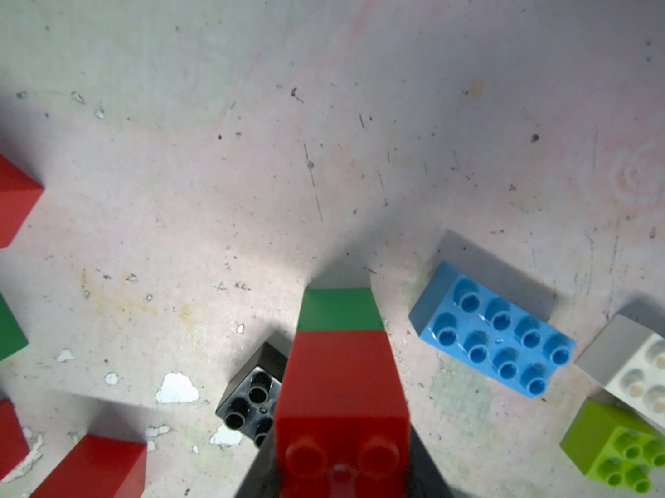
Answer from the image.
Operator: Any idea how far the point at (166, 347) is from the point at (94, 304) in millimetres? Digits only.
Robot: 38
Operator: How much greater is the camera distance to the point at (216, 365) than to the point at (562, 341) in millimetres? Digits only.
Robot: 21
Operator: What's the as-the-crow-flies distance from the point at (562, 341) to the point at (107, 83) in millimetres? Digits only.
Robot: 217
Operator: Estimate the distance from the camera to the point at (166, 347). (in millimetres) Digits only.
Robot: 151
Operator: At what distance from the camera does the point at (94, 304) appear in millimetres? Digits only.
Robot: 146
